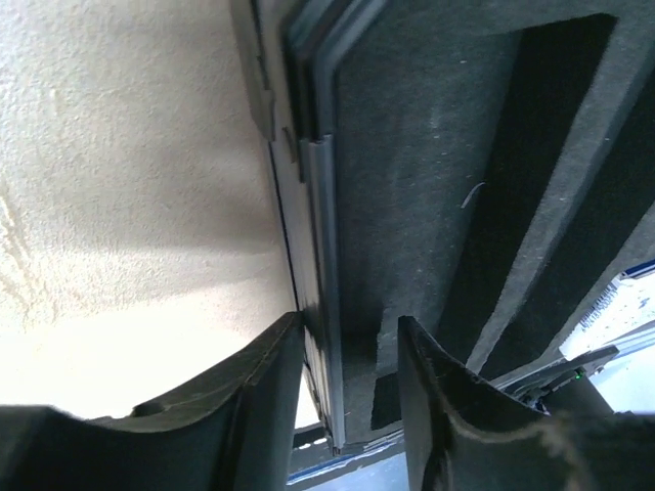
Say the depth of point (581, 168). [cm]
approx. 10.2 centimetres

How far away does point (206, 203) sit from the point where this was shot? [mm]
approx. 133 millimetres

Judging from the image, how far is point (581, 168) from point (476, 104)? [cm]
approx. 3.1 centimetres

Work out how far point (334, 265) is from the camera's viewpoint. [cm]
approx. 10.2 centimetres

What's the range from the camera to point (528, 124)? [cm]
approx. 10.2 centimetres

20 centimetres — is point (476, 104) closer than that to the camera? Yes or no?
yes

